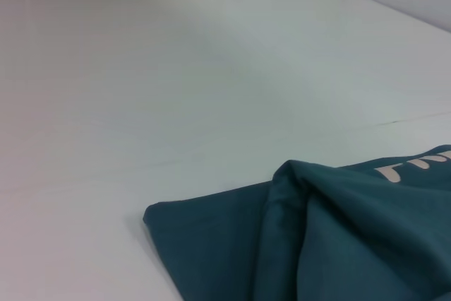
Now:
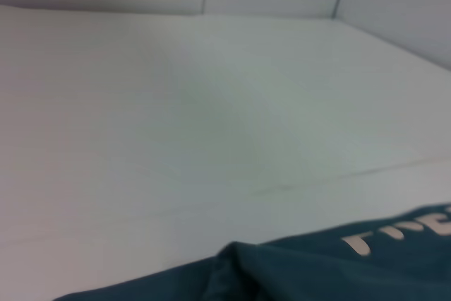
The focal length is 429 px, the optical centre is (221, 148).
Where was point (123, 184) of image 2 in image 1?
[179, 129]
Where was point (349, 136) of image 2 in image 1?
[371, 91]
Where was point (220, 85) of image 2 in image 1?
[248, 51]
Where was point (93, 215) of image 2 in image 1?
[160, 152]
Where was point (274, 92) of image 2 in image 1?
[298, 56]
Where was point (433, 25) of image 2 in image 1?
out of view
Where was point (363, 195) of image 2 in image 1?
[389, 137]
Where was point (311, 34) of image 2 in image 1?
[325, 7]
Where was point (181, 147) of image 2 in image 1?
[223, 101]
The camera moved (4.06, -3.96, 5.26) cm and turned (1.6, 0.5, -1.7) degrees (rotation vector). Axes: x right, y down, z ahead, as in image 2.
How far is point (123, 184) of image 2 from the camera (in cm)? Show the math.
Same point in image 1: (179, 129)
Lens distortion: small
Corrected for the turn = (179, 129) rotated by (-1.6, -0.5, 1.7) degrees = (176, 140)
Shift in x = 176 - 123 = 53 px
Pixels from centre = 176 - 221 = -45 px
Depth = (focal length * move right - pixels from centre * move ahead) / shift = (429 * 4.06 - (-45) * 5.26) / 53 = (1741.74 - (-236.7)) / 53 = 1978.44 / 53 = 37.3 cm
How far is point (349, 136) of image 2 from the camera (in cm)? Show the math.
Same point in image 1: (371, 91)
Lens distortion: small
Corrected for the turn = (371, 91) rotated by (-1.6, -0.5, 1.7) degrees = (368, 108)
Shift in y = 108 - 136 = -28 px
Pixels from centre = 108 - 148 = -40 px
Depth = (focal length * move down - pixels from centre * move ahead) / shift = (429 * (-3.96) - (-40) * 5.26) / (-28) = (-1698.84 - (-210.4)) / (-28) = -1488.44 / (-28) = 53.2 cm
